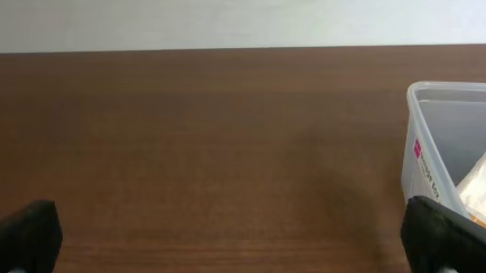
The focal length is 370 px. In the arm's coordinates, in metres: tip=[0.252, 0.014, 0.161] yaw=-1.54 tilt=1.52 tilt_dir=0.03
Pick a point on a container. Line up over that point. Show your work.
Container: pixel (463, 112)
Spot straight below the gripper: below the picture
Error right in the picture ≈ 0.185 m
Error up in the picture ≈ 0.183 m
Picture right, in the arm's axes = (cos(yaw), sin(yaw)) = (cos(-1.54), sin(-1.54)) = (0.031, -1.000)
Picture up, in the arm's axes = (-sin(yaw), cos(yaw)) = (1.000, 0.031)
Move = error right × picture right + error up × picture up = 0.185 × (0.031, -1.000) + 0.183 × (1.000, 0.031) = (0.189, -0.179) m
Goal = tip + move = (0.252, 0.014) + (0.189, -0.179) = (0.441, -0.165) m
Distance to move = √(0.189² + (-0.179)²) = 0.260 m
Lined up before moving (within 0.02 m)? 0.260 ≥ 0.02, so no
